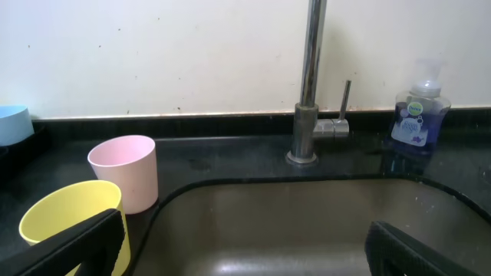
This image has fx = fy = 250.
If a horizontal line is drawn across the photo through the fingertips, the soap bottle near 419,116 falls above it.
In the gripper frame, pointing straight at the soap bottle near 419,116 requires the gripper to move down.
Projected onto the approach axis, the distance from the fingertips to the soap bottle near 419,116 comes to 31.2cm.
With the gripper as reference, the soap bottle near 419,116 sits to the right.
